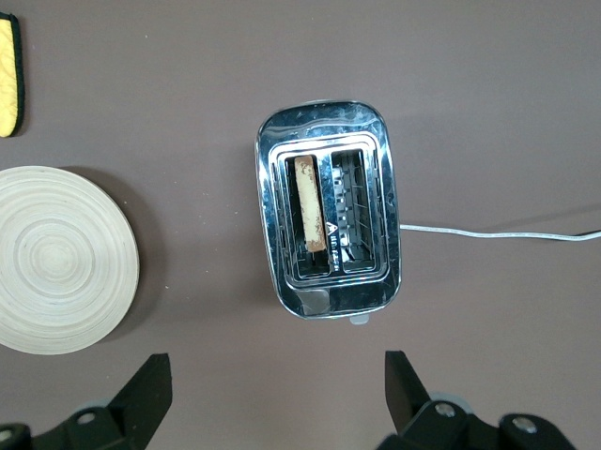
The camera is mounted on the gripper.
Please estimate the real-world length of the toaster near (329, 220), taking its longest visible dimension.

approx. 24.6cm

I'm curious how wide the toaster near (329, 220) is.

approx. 15.6cm

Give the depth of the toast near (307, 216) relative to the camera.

approx. 41.2cm

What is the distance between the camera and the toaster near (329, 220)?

approx. 41.0cm

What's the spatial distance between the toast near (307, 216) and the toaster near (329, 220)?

approx. 2.5cm

